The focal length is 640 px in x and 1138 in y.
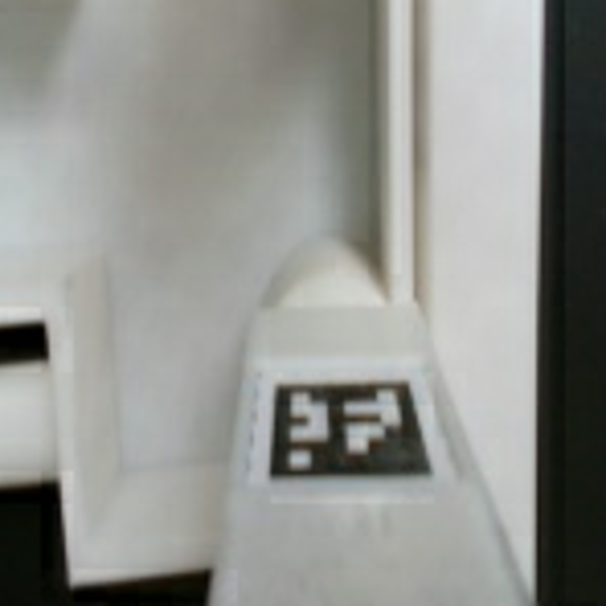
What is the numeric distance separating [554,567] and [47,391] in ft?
0.39

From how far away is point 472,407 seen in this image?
0.12m

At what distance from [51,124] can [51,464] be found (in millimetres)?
42

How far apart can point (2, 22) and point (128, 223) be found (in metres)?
0.04

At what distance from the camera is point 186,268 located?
0.15 meters

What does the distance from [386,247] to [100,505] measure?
0.223ft

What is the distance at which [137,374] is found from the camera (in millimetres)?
151

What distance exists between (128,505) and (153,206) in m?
0.04

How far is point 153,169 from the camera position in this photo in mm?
146

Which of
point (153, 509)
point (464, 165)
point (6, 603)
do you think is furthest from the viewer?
point (6, 603)

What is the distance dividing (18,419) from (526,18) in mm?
109

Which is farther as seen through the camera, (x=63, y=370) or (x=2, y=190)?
(x=2, y=190)

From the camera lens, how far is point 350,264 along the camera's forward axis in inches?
5.29

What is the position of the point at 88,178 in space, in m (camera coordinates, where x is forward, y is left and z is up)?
(0.146, 0.048, 0.016)

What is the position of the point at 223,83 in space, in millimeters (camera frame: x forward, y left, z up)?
(143, 18, 27)

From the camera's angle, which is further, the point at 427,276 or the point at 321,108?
the point at 321,108

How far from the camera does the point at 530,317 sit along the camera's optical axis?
121mm

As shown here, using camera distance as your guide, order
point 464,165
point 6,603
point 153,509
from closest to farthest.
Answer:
1. point 464,165
2. point 153,509
3. point 6,603

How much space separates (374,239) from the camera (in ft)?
0.48

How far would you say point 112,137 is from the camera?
145 millimetres

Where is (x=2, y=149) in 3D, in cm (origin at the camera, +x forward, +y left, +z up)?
(14.6, 6.7, 1.9)

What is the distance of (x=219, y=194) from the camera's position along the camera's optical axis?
14.6 cm

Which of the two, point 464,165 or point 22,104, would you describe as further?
point 22,104
